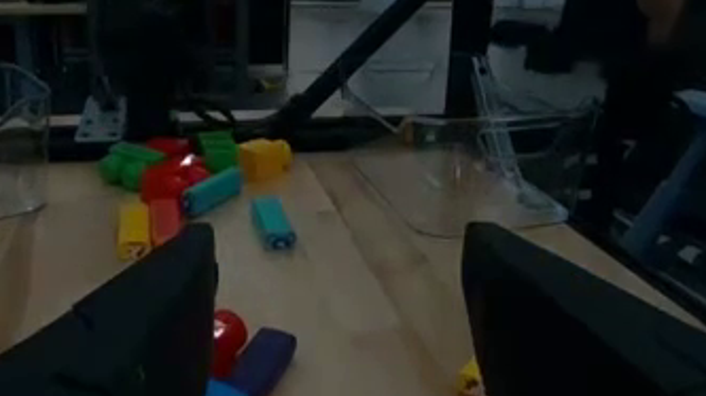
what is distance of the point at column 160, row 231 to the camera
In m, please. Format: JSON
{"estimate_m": 0.54}

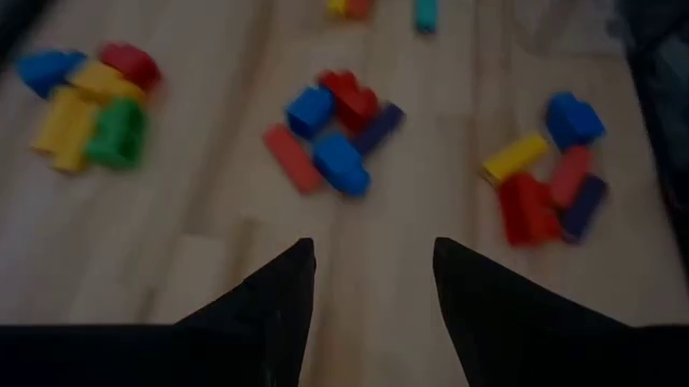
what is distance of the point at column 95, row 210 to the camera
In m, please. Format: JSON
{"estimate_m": 0.32}

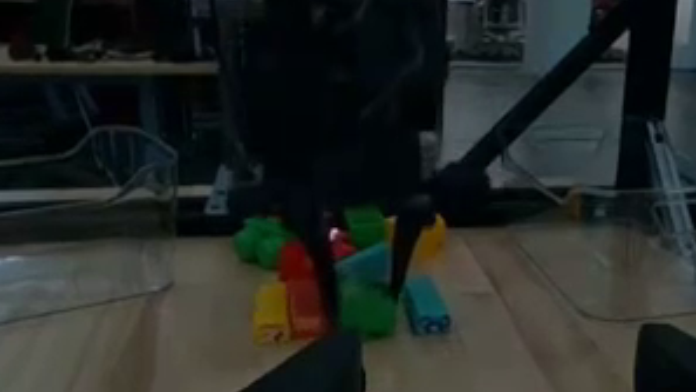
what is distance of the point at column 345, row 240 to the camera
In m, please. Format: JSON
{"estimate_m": 0.67}

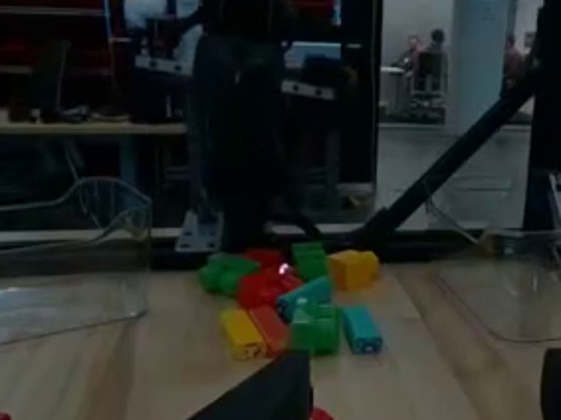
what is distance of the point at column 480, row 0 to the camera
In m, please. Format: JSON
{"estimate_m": 4.30}

